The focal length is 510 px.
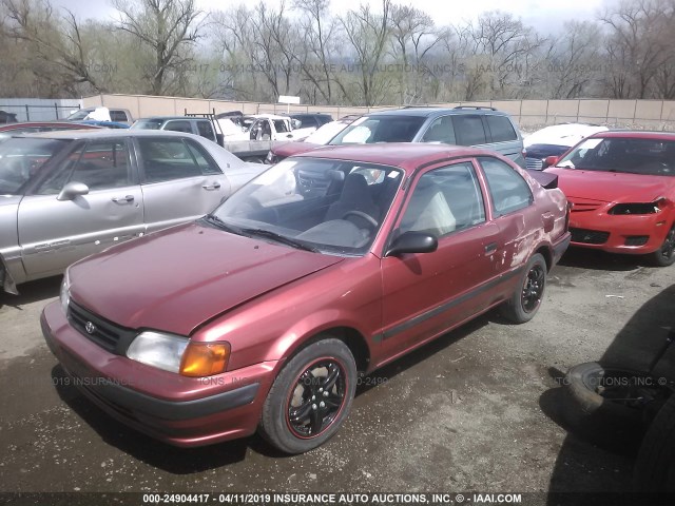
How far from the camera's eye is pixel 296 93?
2098 inches

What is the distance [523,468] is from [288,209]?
85.7 inches

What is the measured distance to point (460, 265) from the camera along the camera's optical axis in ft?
11.5

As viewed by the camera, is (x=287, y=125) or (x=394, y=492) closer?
(x=394, y=492)

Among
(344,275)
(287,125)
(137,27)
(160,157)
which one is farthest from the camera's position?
(137,27)

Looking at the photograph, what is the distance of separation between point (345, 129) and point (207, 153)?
3.07 m

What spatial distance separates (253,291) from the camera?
8.43ft

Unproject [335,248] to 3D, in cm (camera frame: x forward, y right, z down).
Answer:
(304, -1, -3)

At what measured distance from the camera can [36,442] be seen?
285cm

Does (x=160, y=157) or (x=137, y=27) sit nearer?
(x=160, y=157)

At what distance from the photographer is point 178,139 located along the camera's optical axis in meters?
5.85

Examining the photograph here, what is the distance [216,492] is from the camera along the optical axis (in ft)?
8.20

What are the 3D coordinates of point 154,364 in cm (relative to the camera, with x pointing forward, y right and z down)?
(238, -85, 52)

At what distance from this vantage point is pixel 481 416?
318cm

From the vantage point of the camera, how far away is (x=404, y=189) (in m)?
3.28

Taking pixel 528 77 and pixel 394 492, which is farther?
pixel 528 77

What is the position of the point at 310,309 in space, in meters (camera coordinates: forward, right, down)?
(2.60, -0.14, 0.29)

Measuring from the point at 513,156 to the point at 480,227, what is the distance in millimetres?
5640

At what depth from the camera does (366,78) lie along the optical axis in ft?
167

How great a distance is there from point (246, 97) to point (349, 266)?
53.1m

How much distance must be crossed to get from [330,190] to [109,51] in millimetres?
46901

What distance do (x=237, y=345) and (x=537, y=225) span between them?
300cm

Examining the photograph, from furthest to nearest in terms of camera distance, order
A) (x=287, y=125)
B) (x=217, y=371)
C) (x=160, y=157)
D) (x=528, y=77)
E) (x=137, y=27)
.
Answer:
(x=528, y=77) > (x=137, y=27) > (x=287, y=125) > (x=160, y=157) > (x=217, y=371)
